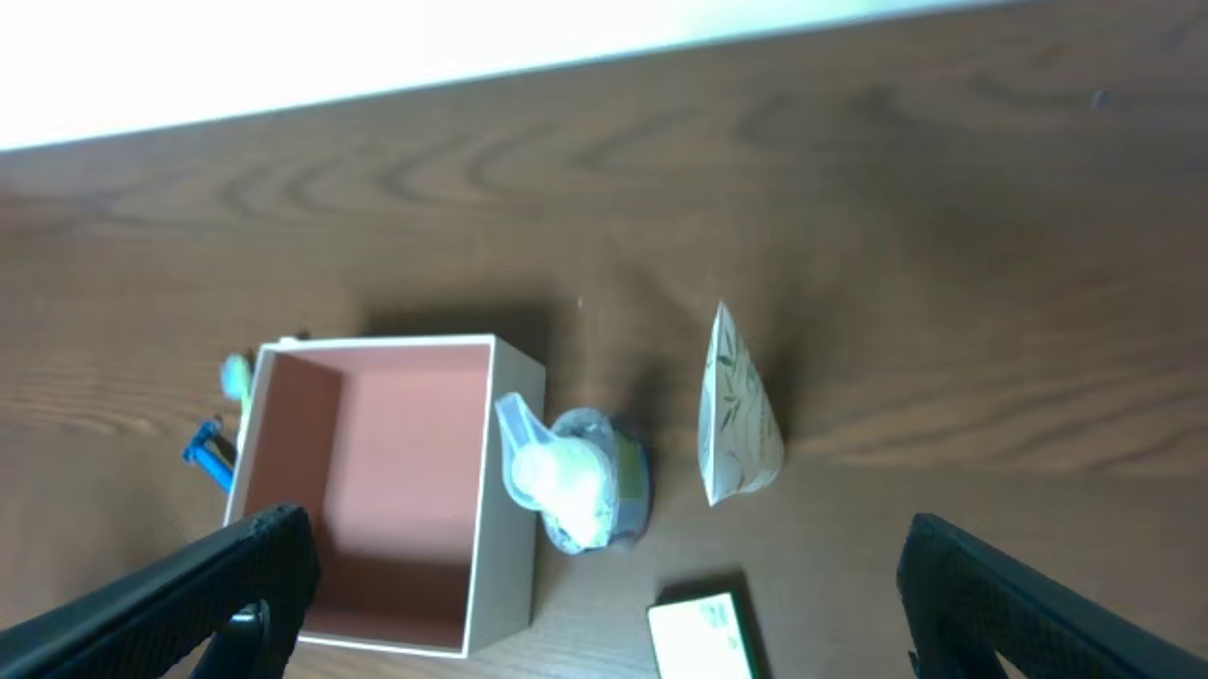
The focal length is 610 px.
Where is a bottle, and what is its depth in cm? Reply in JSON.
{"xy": [576, 464], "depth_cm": 31.4}
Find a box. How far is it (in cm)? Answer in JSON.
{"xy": [370, 430], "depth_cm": 50.5}
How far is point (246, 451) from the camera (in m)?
0.429
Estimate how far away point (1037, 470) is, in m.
0.366
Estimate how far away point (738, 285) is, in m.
0.452
